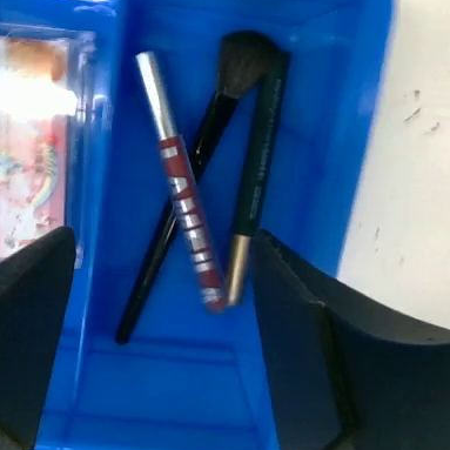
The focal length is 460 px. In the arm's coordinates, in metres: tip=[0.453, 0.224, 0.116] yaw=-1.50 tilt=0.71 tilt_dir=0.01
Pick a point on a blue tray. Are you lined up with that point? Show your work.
Blue tray: at (180, 395)
Where the gripper would land, going straight down: (159, 188)
Offset right in the picture ≈ 0.009 m
Offset up in the picture ≈ -0.095 m
Picture right, in the arm's axes = (cos(yaw), sin(yaw)) = (cos(-1.50), sin(-1.50)) = (0.071, -0.997)
Picture up, in the arm's axes = (-sin(yaw), cos(yaw)) = (0.997, 0.071)
Move = offset right * picture right + offset up * picture up = 0.009 * (0.071, -0.997) + (-0.095) * (0.997, 0.071) = (-0.094, -0.016) m
Goal = tip + move = (0.453, 0.224) + (-0.094, -0.016) = (0.359, 0.208) m
Distance to move = sqrt((-0.094)^2 + (-0.016)^2) = 0.095 m
Lined up (within 0.02 m)? 0.095 >= 0.02, so no
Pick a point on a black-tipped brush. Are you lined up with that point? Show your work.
Black-tipped brush: at (247, 51)
Where the gripper would land, going straight down: (159, 188)
Offset right in the picture ≈ 0.042 m
Offset up in the picture ≈ 0.068 m
Picture right, in the arm's axes = (cos(yaw), sin(yaw)) = (cos(-1.50), sin(-1.50)) = (0.071, -0.997)
Picture up, in the arm's axes = (-sin(yaw), cos(yaw)) = (0.997, 0.071)
Move = offset right * picture right + offset up * picture up = 0.042 * (0.071, -0.997) + 0.068 * (0.997, 0.071) = (0.071, -0.037) m
Goal = tip + move = (0.453, 0.224) + (0.071, -0.037) = (0.524, 0.187) m
Distance to move = sqrt(0.071^2 + (-0.037)^2) = 0.080 m
Lined up (within 0.02 m)? 0.080 >= 0.02, so no
